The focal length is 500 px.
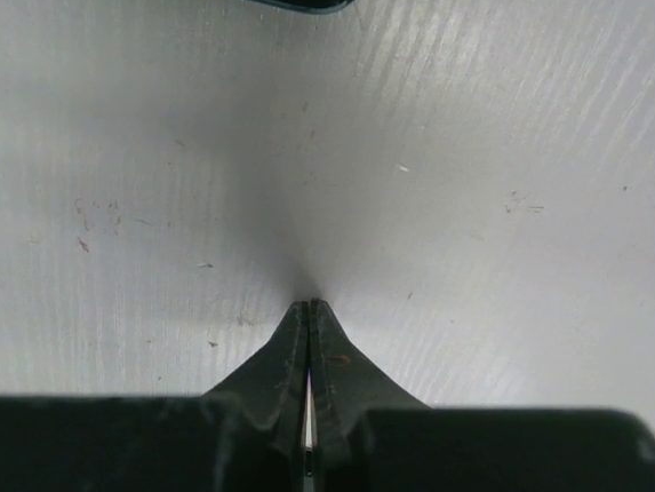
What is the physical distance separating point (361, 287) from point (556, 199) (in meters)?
0.061

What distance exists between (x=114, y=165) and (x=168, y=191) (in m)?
0.015

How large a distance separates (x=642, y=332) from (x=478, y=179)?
8.5cm

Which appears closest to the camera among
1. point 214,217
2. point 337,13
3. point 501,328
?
point 337,13

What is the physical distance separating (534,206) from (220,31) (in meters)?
0.097

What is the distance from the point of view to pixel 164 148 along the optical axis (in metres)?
0.129

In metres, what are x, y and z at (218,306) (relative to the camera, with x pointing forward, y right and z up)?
(0.154, -0.034, -0.019)

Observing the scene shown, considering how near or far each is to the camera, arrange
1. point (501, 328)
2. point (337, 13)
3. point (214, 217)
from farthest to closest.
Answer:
point (501, 328) → point (214, 217) → point (337, 13)

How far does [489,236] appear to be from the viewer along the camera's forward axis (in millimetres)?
146

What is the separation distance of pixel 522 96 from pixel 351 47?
0.151ft

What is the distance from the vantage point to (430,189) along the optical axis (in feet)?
0.453

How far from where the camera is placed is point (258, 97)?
12.4 cm

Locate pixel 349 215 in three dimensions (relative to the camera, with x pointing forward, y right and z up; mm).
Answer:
(140, 6, 9)

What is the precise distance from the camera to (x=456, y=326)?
0.161m

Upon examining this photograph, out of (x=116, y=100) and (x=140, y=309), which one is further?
(x=140, y=309)

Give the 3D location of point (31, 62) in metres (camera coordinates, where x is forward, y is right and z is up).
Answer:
(0.118, -0.072, 0.045)

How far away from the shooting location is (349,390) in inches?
3.16

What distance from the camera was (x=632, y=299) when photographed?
0.523 ft

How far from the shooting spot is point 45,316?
0.153 metres

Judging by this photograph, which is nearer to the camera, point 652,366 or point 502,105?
point 502,105

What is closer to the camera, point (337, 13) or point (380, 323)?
point (337, 13)

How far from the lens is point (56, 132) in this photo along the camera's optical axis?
0.126 metres

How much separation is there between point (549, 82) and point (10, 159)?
0.142 metres
